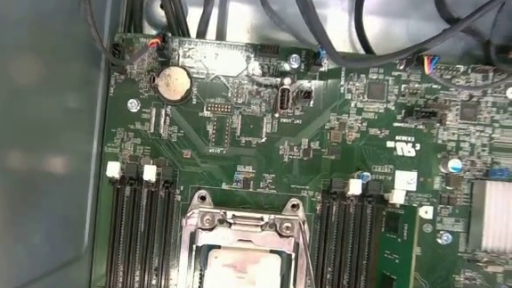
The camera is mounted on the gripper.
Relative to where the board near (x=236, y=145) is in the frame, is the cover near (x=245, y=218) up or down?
down
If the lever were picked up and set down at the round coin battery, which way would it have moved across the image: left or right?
left
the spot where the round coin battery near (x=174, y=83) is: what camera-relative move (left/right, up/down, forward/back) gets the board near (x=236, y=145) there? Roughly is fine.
4 centimetres left, 4 centimetres up, 1 centimetre back
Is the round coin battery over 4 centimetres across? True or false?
false
